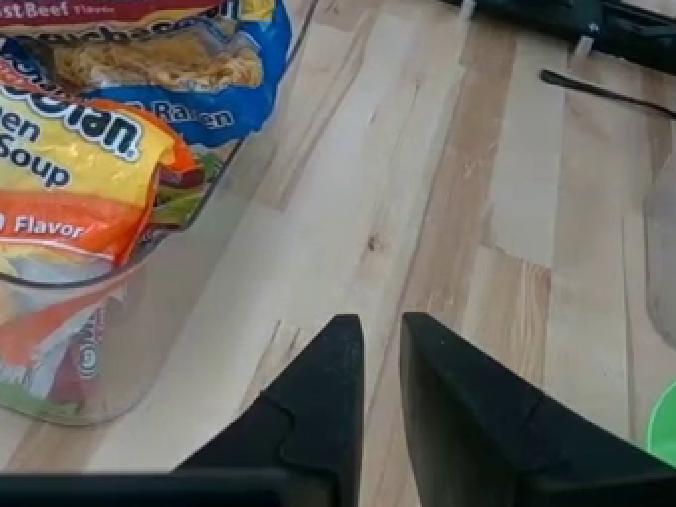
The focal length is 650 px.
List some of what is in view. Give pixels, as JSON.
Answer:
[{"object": "clear container", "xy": [120, 315]}]

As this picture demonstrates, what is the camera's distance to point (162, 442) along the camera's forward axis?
265 millimetres

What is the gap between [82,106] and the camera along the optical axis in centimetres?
23.0

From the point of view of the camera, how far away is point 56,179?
22.4 cm

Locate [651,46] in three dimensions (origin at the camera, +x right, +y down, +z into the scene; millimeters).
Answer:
(277, -183, 564)

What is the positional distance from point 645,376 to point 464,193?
14.7cm

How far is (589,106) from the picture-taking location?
0.508 m

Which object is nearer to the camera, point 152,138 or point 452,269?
point 152,138

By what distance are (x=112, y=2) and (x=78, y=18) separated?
1.6 cm

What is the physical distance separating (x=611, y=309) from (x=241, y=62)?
0.244m

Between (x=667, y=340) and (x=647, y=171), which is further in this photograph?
(x=647, y=171)

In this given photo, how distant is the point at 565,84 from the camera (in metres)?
0.523

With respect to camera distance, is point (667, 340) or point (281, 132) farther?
point (281, 132)

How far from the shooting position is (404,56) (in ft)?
1.659

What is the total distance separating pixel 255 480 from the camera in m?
0.036

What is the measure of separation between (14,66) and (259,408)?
22.7cm

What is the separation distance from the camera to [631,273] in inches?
15.19

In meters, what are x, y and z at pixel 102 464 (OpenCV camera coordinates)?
(-0.093, 0.083, 0.254)
